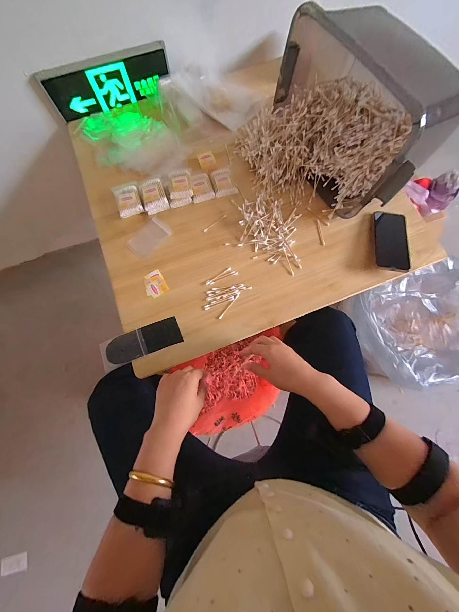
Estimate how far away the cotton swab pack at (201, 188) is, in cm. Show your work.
Opposite edges: (198, 173), (205, 201)
True size ≈ 7.4 cm
Size in pixels = √((205 − 198)² + (201 − 173)²) = 29 px
Focal length ≈ 240 px
Depth = focal length × true size ÷ size in pixels = 240 × 7.4 ÷ 29 = 61.2 cm
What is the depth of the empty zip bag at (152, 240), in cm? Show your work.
Opposite edges: (164, 223), (133, 253)
True size ≈ 10.9 cm
Size in pixels = √((164 − 133)² + (253 − 223)²) = 43 px
Depth = focal length × true size ÷ size in pixels = 240 × 10.9 ÷ 43 = 60.8 cm
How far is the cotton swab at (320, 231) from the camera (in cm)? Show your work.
Opposite edges: (317, 219), (323, 246)
True size ≈ 7.0 cm
Size in pixels = √((323 − 317)² + (246 − 219)²) = 28 px
Depth = focal length × true size ÷ size in pixels = 240 × 7.0 ÷ 28 = 60.0 cm
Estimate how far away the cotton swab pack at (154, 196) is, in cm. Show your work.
Opposite edges: (148, 179), (159, 213)
True size ≈ 9.0 cm
Size in pixels = √((159 − 148)² + (213 − 179)²) = 36 px
Depth = focal length × true size ÷ size in pixels = 240 × 9.0 ÷ 36 = 60.0 cm
